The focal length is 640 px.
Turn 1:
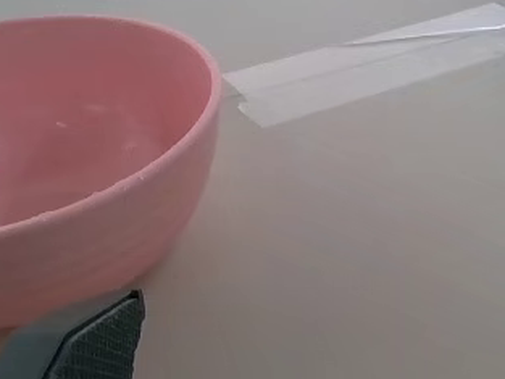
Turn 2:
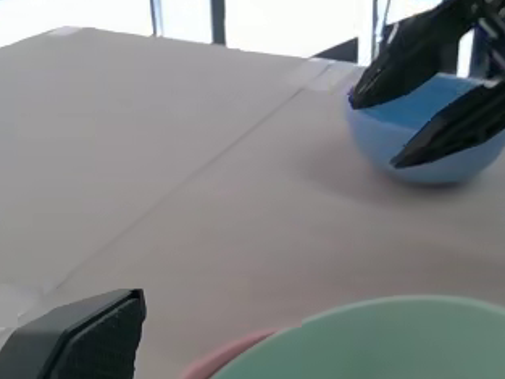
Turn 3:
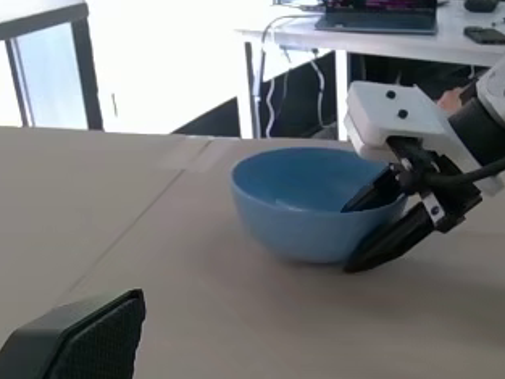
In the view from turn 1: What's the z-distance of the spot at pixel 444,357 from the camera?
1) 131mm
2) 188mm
2
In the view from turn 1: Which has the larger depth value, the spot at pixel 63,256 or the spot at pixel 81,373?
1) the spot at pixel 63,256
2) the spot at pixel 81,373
1
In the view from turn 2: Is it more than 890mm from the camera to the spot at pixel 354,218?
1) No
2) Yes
1
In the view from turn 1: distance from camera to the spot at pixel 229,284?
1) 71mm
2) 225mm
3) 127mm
2
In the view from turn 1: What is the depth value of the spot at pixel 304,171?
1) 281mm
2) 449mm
1
